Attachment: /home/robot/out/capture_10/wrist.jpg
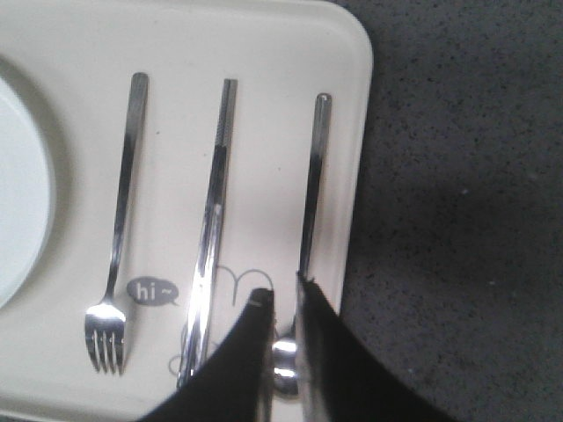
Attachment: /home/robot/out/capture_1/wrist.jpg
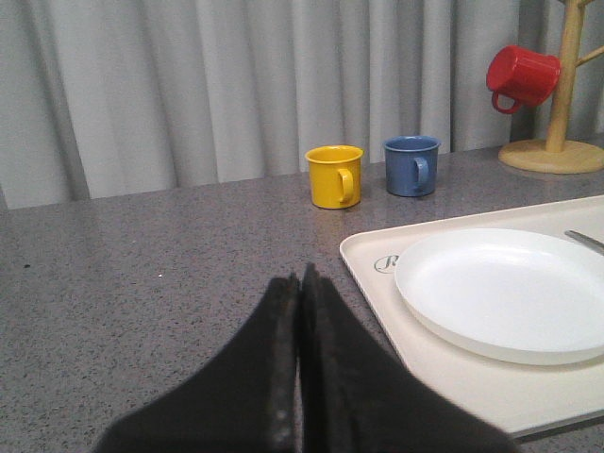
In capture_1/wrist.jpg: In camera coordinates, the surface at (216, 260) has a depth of 51.5 cm.
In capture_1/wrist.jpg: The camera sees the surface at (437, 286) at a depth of 42.3 cm.
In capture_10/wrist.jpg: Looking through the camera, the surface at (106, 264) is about 26.7 cm away.
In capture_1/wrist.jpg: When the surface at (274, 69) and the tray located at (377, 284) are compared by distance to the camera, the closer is the tray located at (377, 284).
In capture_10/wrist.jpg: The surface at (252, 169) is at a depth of 26.0 cm.
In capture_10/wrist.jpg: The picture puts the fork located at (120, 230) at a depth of 26.5 cm.
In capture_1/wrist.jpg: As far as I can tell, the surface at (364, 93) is 78.3 cm from the camera.
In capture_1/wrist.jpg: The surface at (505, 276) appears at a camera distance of 43.0 cm.
